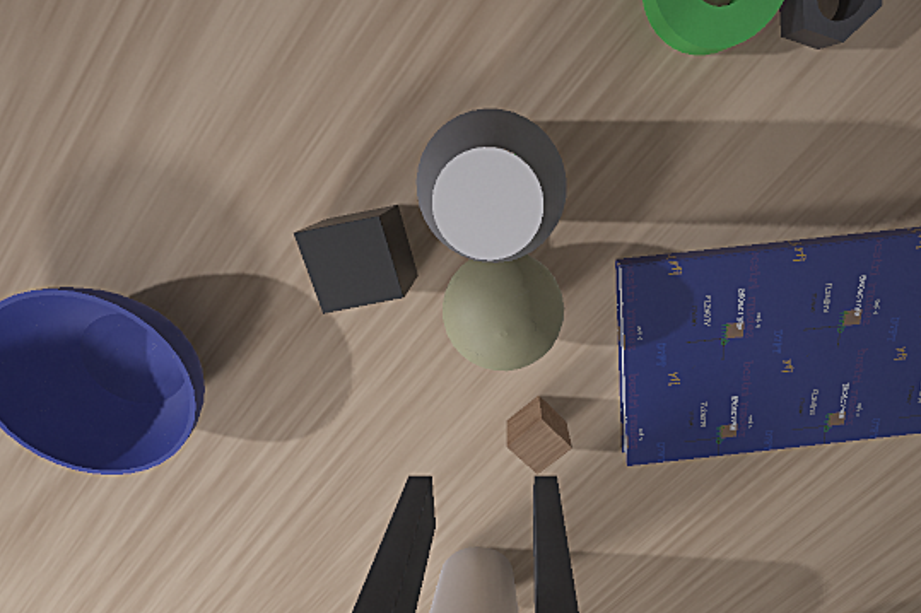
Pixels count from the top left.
What left-right shift would put the TCP in line with the book at [785, 342]?
(A) 17.3 cm left (B) 17.3 cm right
B
How far forward is the ball at [503, 313], measured from the fingertips along where the gripper points?
(A) 3.1 cm (B) 6.0 cm (C) 11.8 cm (D) 23.0 cm
C
What's the hand-relative offset to the bottle at [491, 185]?
(A) 0.1 cm right, 7.3 cm down and 3.6 cm forward (B) 0.1 cm right, 7.3 cm up and 3.6 cm forward
B
Do I correct left or right to get aligned with the block at [357, 258]?
(A) left (B) right
A
What is the current distance between the fingertips and the bowl at [89, 379]?
(A) 31.4 cm (B) 69.0 cm (C) 14.3 cm (D) 151.2 cm
A
12 cm forward along the gripper axis — would that still leave it short of the cube at [537, 434]?
(A) Yes (B) No
A
Is pixel [50, 140] further left than the gripper is?
(A) Yes (B) No
A
Is the cube at [537, 434] on the left or right of the gripper as seen in the photo?
(A) right (B) left
A
